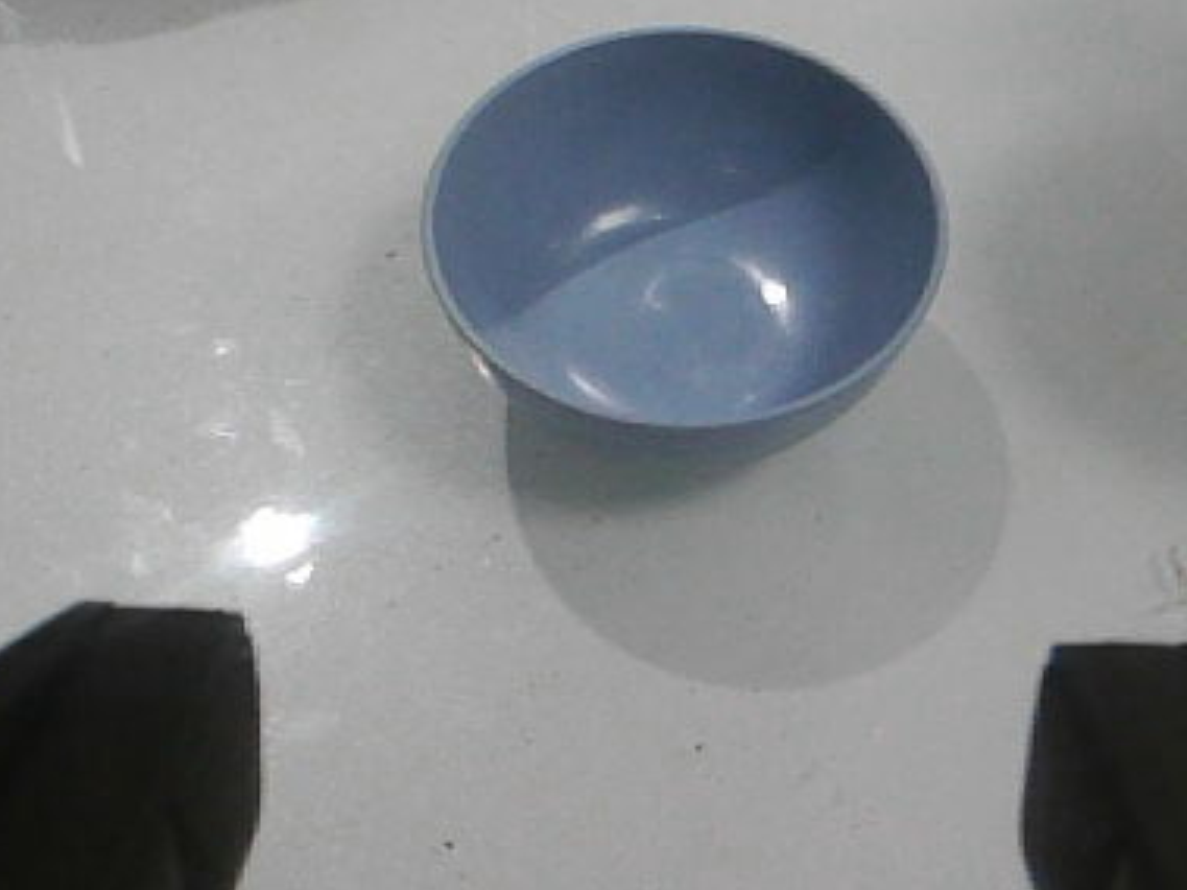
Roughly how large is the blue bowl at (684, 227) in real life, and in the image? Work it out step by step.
True size ≈ 13.3 cm
Opposite edges: (424, 239), (944, 239)
Size in pixels = 944 - 424 = 520 px
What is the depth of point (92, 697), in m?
0.098
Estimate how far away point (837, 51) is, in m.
0.509
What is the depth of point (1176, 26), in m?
0.514
